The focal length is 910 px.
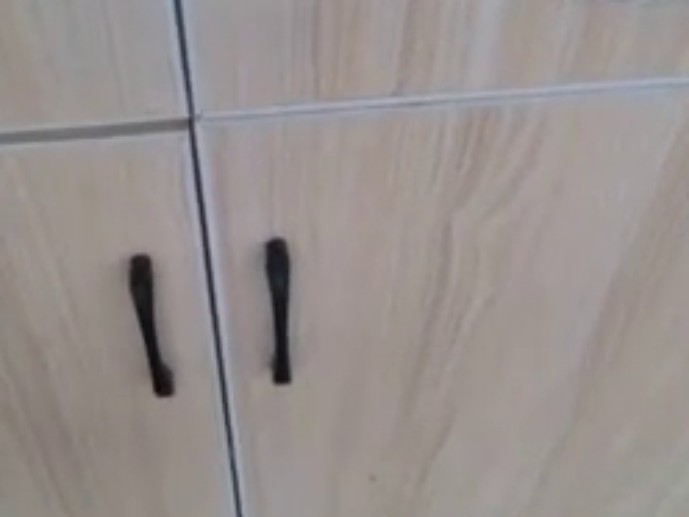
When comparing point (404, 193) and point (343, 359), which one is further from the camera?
point (343, 359)

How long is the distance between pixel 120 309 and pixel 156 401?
0.112 meters

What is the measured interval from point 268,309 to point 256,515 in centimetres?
32.4

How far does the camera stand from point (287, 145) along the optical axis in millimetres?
459

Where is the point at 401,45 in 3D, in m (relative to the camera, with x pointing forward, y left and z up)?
(0.418, -0.024, 0.095)

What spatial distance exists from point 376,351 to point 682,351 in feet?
0.748

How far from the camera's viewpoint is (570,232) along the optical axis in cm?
56.4

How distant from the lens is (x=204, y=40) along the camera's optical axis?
0.393 meters

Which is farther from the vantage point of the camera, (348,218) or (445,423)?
(445,423)

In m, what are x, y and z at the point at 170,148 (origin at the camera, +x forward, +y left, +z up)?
(0.447, 0.086, 0.053)

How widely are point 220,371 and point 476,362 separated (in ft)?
0.595

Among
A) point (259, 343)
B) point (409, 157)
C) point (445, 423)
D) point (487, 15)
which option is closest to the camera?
point (487, 15)

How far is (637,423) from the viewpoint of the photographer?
76.3 centimetres

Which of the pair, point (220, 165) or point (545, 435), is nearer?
point (220, 165)

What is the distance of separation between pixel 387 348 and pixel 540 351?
0.111m

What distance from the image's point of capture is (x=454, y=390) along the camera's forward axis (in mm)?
696

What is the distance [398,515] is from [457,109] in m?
0.512

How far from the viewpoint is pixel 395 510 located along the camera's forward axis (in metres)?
0.850

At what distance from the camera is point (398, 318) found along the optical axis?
614 mm

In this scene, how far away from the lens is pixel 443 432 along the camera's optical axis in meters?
0.753

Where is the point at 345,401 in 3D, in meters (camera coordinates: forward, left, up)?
(0.685, 0.001, -0.108)

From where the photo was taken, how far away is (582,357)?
0.679 meters

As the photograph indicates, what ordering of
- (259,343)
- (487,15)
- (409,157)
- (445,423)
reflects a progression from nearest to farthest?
(487,15), (409,157), (259,343), (445,423)
